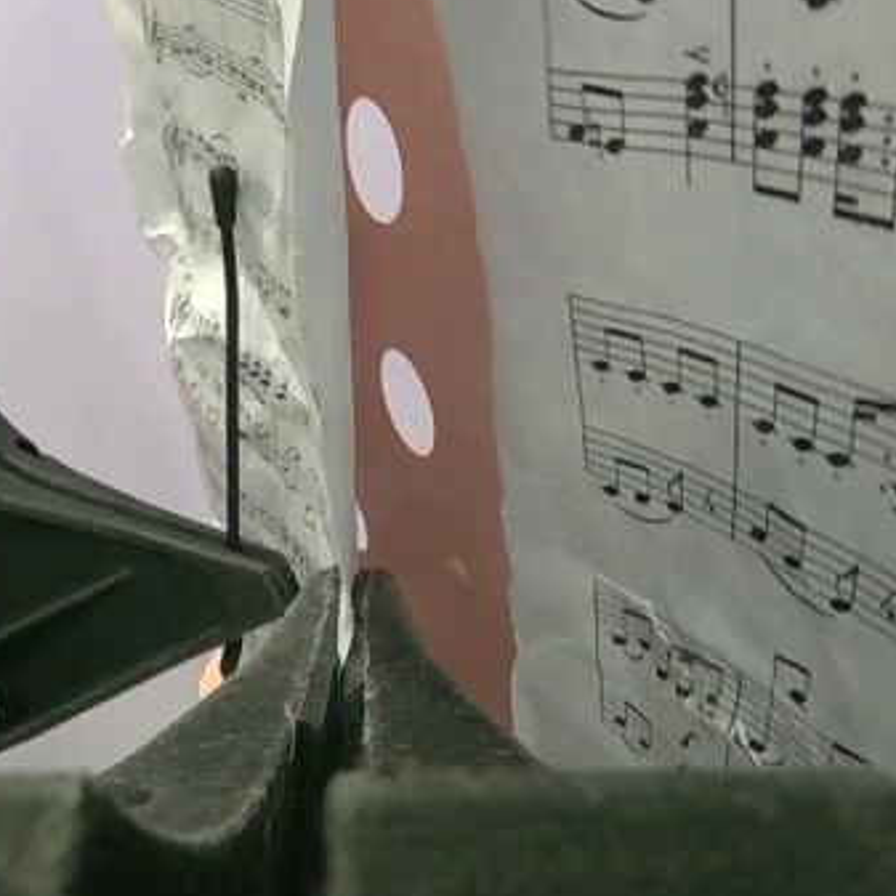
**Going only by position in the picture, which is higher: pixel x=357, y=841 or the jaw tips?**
The jaw tips.

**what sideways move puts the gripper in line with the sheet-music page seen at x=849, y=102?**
Right 4.1 centimetres.

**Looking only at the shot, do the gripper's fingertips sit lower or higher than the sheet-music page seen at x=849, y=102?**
Lower.

